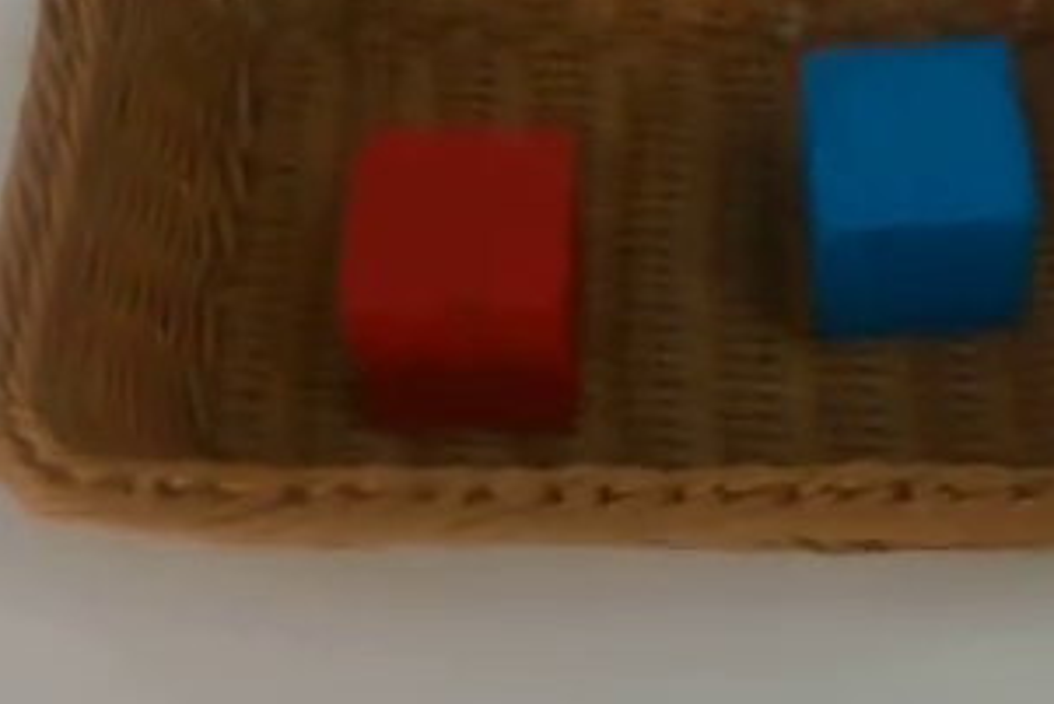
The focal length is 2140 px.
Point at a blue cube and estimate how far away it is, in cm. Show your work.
Position in the image: (915, 131)
Endpoints: (912, 47), (931, 333)
Apparent size = sqrt((931 - 912)^2 + (333 - 47)^2) = 287 px
Actual size: about 6.8 cm
Depth = focal length * actual size / apparent size = 2140 * 6.8 / 287 = 50.7 cm
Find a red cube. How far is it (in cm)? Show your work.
Position in the image: (456, 278)
Endpoints: (458, 131), (458, 429)
Apparent size = 429 - 131 = 298 px
Actual size: about 6.9 cm
Depth = focal length * actual size / apparent size = 2140 * 6.9 / 298 = 49.6 cm
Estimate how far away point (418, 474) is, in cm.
43.7
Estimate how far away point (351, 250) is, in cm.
46.4
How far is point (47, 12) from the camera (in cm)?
49.1
